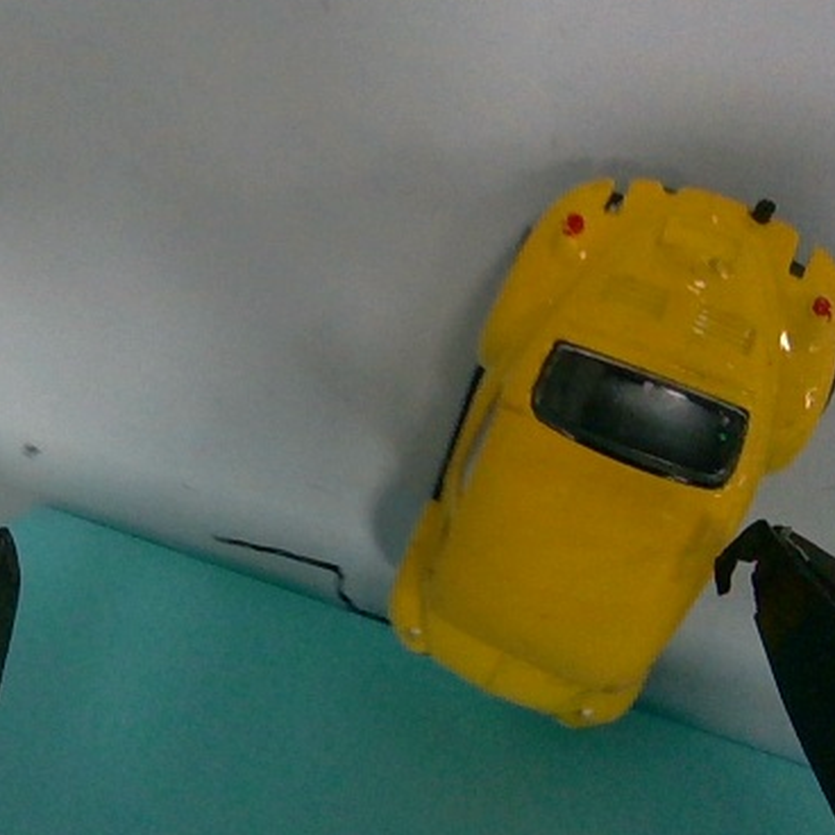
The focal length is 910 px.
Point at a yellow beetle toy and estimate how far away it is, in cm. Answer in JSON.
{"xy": [627, 454], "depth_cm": 11.1}
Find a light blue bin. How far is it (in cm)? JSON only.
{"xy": [309, 738], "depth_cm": 17.4}
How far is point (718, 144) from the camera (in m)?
0.127
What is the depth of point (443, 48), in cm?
13.6
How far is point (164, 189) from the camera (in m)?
0.172
